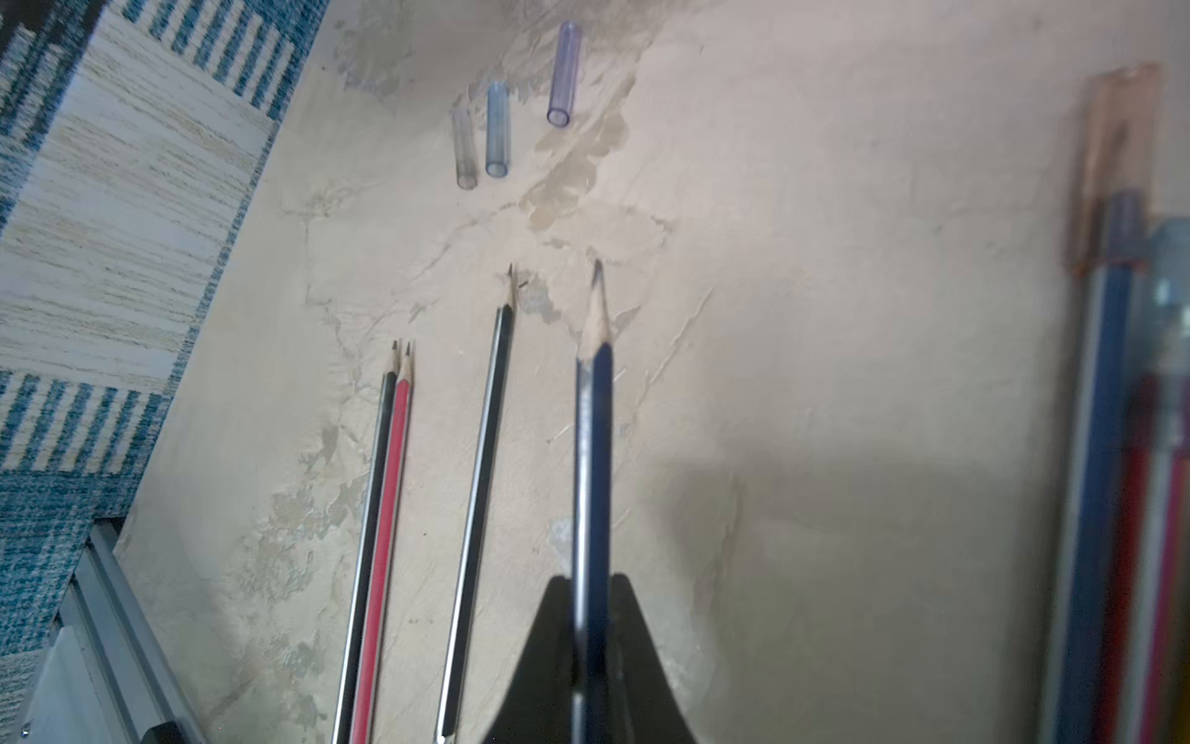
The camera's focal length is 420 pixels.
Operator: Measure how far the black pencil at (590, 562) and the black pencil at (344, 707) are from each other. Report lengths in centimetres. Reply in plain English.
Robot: Roughly 17.2 centimeters in a straight line.
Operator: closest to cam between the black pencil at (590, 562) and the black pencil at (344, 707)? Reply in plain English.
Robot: Pretty sure it's the black pencil at (590, 562).
